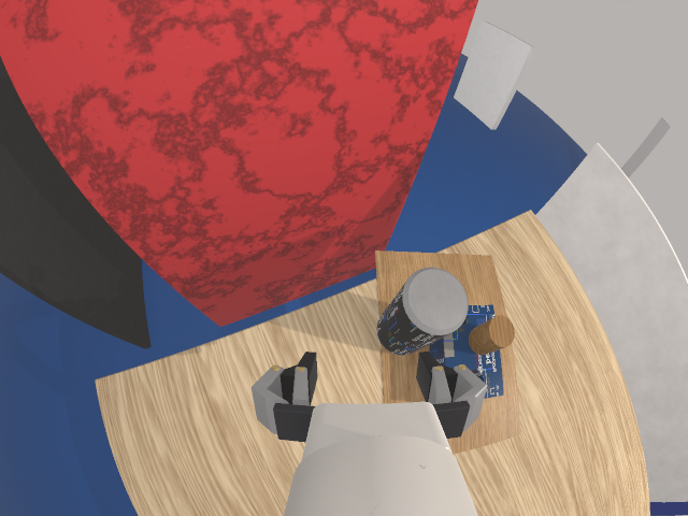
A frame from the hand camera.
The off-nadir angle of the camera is 29 degrees.
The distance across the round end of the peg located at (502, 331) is 37 millimeters.
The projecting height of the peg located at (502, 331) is 46 millimeters.
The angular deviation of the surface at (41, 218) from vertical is 0 degrees.
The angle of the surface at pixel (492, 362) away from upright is 90 degrees.
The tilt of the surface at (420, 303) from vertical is 90 degrees.
